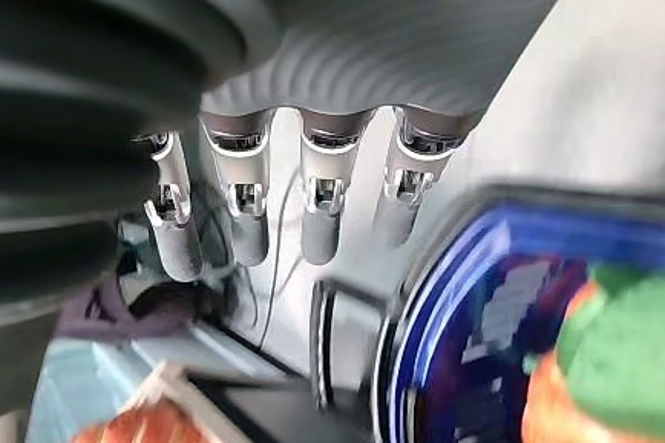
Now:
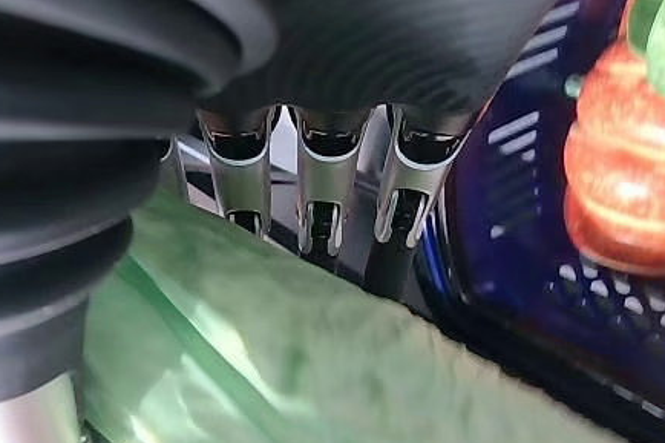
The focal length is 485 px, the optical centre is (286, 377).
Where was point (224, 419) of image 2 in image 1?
out of view
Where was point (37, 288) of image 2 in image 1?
on the gripper
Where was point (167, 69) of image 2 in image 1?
on the gripper
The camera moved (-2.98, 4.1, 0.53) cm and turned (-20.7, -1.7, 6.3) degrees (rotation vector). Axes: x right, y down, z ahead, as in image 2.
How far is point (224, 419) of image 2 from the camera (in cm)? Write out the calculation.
Match in image 1: out of view, so can't triangulate
Estimated depth ≈ 9.3 cm
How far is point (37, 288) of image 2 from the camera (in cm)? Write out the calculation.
Match in image 1: it moves with the camera, so can't triangulate
Estimated depth ≈ 5.5 cm
